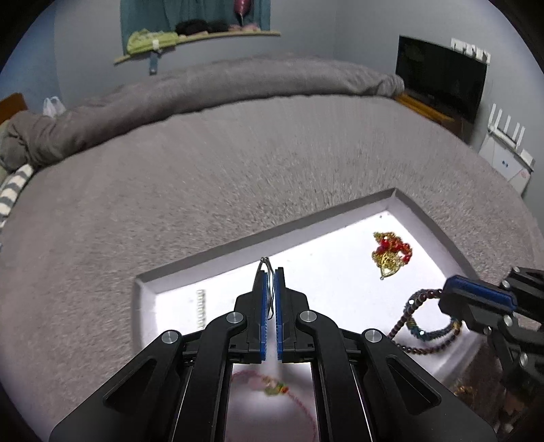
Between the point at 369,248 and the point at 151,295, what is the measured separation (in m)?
0.222

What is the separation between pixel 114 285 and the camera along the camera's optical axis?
175 mm

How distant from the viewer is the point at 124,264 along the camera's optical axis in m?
0.194

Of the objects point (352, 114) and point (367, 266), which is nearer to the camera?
point (367, 266)

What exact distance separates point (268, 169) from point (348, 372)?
11.22 inches

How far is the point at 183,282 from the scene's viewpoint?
17.6 centimetres

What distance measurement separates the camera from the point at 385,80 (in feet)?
2.108

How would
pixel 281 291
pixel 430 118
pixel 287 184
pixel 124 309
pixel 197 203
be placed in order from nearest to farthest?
pixel 281 291
pixel 124 309
pixel 197 203
pixel 287 184
pixel 430 118

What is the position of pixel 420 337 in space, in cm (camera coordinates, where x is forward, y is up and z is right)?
(13.1, -10.0, 13.2)

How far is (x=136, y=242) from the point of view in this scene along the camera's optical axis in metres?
0.216

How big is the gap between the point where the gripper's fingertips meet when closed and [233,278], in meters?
0.067

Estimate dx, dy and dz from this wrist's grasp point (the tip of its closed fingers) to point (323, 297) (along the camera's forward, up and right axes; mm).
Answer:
(40, -28, 45)

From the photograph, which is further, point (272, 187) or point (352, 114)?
point (352, 114)

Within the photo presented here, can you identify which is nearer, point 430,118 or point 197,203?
point 197,203

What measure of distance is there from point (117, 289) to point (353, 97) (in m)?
0.836

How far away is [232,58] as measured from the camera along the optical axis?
1.527 m

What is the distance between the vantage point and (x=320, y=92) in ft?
1.977

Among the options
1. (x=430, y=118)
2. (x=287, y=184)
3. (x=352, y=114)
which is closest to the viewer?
(x=287, y=184)

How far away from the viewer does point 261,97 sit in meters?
0.562

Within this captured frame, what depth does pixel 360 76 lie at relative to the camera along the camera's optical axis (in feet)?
2.038

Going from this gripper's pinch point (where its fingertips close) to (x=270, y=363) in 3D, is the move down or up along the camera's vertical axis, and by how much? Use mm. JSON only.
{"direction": "down", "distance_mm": 70}

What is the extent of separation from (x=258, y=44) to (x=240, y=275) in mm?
2251

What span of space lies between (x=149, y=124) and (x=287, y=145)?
1.424 feet

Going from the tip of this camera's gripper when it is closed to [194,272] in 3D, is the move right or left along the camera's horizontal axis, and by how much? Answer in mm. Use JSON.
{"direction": "left", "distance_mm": 68}

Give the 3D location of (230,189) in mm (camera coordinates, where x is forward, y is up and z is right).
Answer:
(274, 47, -55)

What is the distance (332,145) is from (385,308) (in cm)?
30.0

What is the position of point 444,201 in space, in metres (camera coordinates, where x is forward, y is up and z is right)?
(0.250, 0.037, 0.278)
